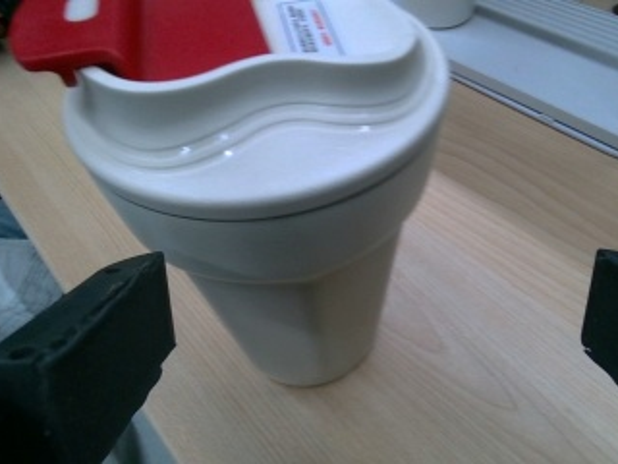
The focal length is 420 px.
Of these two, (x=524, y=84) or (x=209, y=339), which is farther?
(x=524, y=84)

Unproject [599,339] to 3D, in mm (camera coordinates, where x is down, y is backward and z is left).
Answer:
(21, -80, -58)

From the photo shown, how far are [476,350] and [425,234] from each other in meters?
0.072

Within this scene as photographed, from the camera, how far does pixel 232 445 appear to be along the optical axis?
0.602 feet

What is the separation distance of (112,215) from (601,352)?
26.6 centimetres

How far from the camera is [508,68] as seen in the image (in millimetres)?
305

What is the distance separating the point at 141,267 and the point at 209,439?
13.7cm

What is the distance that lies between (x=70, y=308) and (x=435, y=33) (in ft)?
1.164

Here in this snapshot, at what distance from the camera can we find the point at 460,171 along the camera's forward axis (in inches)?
10.59

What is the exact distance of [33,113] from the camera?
0.346 m

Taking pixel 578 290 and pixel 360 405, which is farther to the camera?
pixel 578 290

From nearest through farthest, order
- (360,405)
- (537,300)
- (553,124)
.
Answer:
(360,405), (537,300), (553,124)

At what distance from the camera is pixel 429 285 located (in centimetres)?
22.1

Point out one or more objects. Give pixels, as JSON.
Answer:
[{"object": "cup", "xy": [269, 240]}]

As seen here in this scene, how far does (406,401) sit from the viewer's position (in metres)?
0.187

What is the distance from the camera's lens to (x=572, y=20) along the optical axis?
0.338 meters

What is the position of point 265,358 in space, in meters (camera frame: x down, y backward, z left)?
(0.052, -0.173, 0.017)

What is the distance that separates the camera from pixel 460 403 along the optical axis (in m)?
0.184
